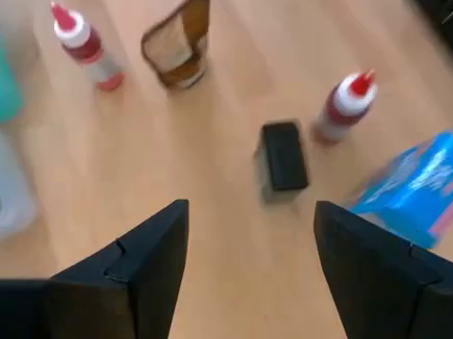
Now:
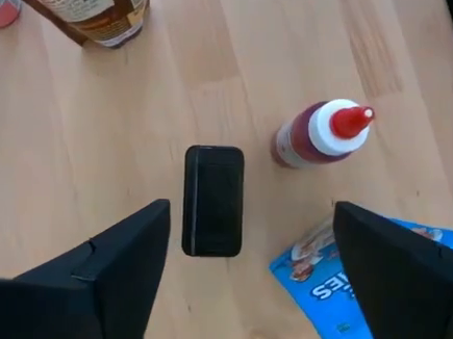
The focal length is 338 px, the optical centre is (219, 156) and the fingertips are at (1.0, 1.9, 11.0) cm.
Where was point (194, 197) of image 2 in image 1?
[272, 155]
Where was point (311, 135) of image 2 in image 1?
[338, 107]
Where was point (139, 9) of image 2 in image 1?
[204, 57]
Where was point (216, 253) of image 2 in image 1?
[292, 187]
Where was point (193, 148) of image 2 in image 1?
[264, 126]
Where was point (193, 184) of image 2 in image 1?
[269, 148]
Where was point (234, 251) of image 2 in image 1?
[303, 184]
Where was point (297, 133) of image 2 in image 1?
[329, 109]
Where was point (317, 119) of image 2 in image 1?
[339, 93]
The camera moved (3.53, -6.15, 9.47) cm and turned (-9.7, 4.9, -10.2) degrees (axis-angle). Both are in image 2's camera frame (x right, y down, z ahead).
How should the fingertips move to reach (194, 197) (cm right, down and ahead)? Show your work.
Same point in image 1: (272, 155)
Lens distortion: small
Without the rotation = (272, 155) rotated by (9.7, -4.9, 10.2) degrees = (248, 105)
Shift in y = 105 - 197 = -92 px
Pixels from centre = 105 - 156 = -51 px
Depth = (focal length * move down - pixels from centre * move ahead) / shift = (338 * (-6.15) - (-51) * 9.47) / (-92) = (-2078.7 - (-482.97)) / (-92) = -1595.73 / (-92) = 17.3 cm
Right of the camera = (x - centre x) * depth / focal length = (194 - 219) * 17.3 / 338 = -1.3 cm
Down from the camera = (y - centre y) * depth / focal length = (197 - 156) * 17.3 / 338 = 2.1 cm
Offset = (right, down, depth) - fingertips = (-1.3, 2.1, 17.3) - (1.0, 1.9, 11.0) = (-2.3, 0.2, 6.3) cm
Is that point where the fingertips would close? no
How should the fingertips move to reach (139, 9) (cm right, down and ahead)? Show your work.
Same point in image 1: (204, 57)
Lens distortion: small
Without the rotation = (204, 57) rotated by (9.7, -4.9, 10.2) degrees = (197, -13)
Shift in x = 197 - 139 = 58 px
Pixels from centre = 197 - 219 = -22 px
Depth = (focal length * move right - pixels from centre * move ahead) / shift = (338 * 3.53 - (-22) * 9.47) / 58 = (1193.14 - (-208.34)) / 58 = 1401.48 / 58 = 24.2 cm
Right of the camera = (x - centre x) * depth / focal length = (139 - 219) * 24.2 / 338 = -5.7 cm
Down from the camera = (y - centre y) * depth / focal length = (9 - 156) * 24.2 / 338 = -10.5 cm
Offset = (right, down, depth) - fingertips = (-5.7, -10.5, 24.2) - (1.0, 1.9, 11.0) = (-6.7, -12.4, 13.2) cm
Is that point where the fingertips would close? no
